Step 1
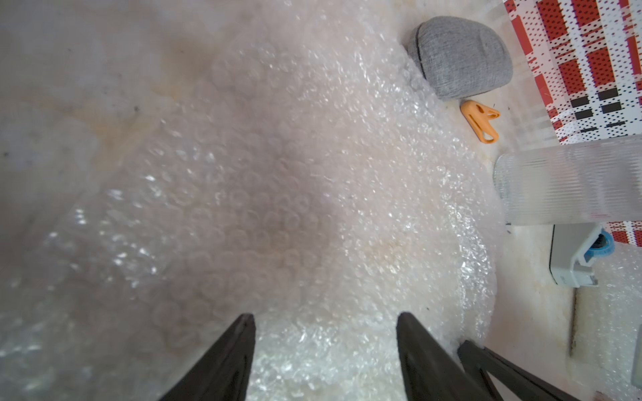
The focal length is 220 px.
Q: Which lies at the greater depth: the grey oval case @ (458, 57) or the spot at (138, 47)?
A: Looks like the grey oval case @ (458, 57).
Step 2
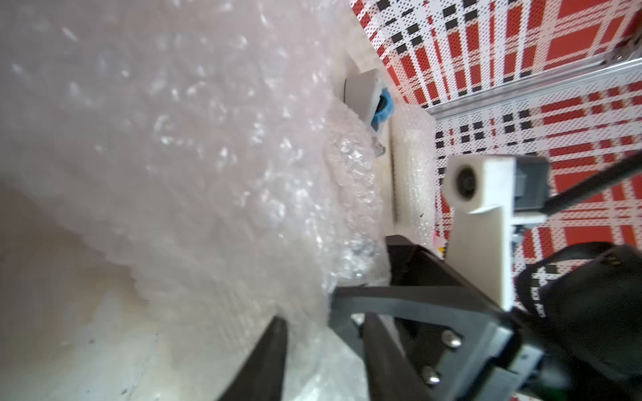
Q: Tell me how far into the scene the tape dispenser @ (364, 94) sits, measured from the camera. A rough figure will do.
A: Depth: 31 cm.
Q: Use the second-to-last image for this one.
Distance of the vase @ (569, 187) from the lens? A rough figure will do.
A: About 23 cm from the camera.
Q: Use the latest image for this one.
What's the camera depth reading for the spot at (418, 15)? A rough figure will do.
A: Its depth is about 45 cm.
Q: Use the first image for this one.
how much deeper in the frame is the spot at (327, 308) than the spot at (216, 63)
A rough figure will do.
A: The spot at (327, 308) is farther by 2 cm.
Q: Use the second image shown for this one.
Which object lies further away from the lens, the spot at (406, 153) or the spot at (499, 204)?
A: My answer is the spot at (406, 153).
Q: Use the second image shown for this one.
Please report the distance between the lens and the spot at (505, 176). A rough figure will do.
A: Roughly 12 cm from the viewpoint.
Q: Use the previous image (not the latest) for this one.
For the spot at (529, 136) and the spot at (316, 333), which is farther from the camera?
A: Farther: the spot at (529, 136)
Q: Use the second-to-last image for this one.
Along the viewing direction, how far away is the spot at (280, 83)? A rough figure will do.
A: It's roughly 13 cm from the lens.
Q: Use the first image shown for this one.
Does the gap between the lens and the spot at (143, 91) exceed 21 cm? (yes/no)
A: No
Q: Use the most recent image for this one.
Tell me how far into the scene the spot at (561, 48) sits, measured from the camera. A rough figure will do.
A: It's 48 cm away.
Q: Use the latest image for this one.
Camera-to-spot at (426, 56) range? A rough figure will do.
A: Roughly 54 cm.
